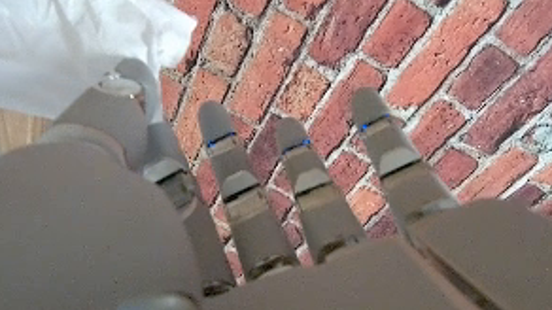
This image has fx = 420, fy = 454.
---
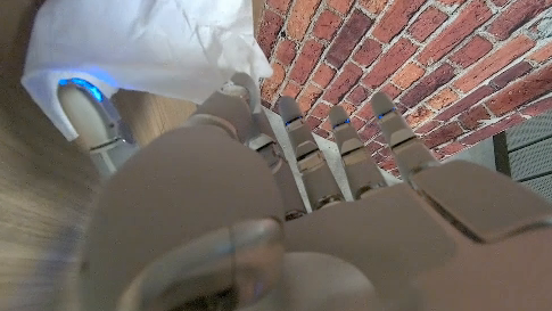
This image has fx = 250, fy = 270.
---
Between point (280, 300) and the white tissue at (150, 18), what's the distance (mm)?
150
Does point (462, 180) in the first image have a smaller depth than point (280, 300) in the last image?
No
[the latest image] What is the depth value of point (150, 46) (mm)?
148
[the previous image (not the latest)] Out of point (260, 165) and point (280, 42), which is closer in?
point (280, 42)
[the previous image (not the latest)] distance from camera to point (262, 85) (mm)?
687
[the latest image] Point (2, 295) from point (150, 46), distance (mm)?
214
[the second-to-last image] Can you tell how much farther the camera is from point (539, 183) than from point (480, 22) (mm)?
135
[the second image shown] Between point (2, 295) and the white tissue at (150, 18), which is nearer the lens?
white tissue at (150, 18)
